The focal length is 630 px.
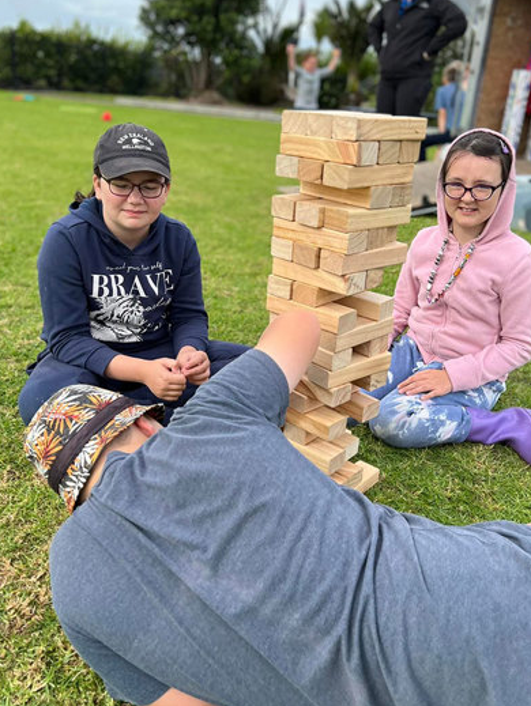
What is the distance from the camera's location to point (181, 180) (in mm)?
8051

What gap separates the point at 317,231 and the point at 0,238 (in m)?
3.72

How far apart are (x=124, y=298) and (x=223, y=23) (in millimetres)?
30108

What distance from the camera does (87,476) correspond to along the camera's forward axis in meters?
1.42

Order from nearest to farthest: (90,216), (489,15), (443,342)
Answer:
(90,216) < (443,342) < (489,15)

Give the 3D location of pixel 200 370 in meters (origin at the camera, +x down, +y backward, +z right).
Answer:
(0.06, -2.26, -0.23)

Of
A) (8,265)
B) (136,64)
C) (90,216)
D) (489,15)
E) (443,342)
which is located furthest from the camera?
(136,64)

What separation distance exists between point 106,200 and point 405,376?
154cm

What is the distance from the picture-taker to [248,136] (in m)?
15.1

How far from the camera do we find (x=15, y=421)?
2.65 m

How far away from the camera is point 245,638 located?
1.15m

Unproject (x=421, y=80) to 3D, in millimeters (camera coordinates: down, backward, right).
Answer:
(-2707, -6205, 1551)

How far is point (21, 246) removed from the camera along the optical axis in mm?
4751

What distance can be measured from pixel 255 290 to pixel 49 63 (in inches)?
992

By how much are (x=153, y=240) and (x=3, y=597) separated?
1382 mm

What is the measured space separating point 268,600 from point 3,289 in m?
3.35

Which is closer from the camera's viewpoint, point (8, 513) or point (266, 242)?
point (8, 513)

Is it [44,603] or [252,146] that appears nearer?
[44,603]

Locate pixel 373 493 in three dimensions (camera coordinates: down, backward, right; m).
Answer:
(0.53, -2.39, 0.41)

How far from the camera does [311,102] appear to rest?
15.1 metres

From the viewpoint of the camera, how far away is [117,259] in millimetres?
2473

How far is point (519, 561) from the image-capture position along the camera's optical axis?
123cm

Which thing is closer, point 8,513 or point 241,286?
point 8,513
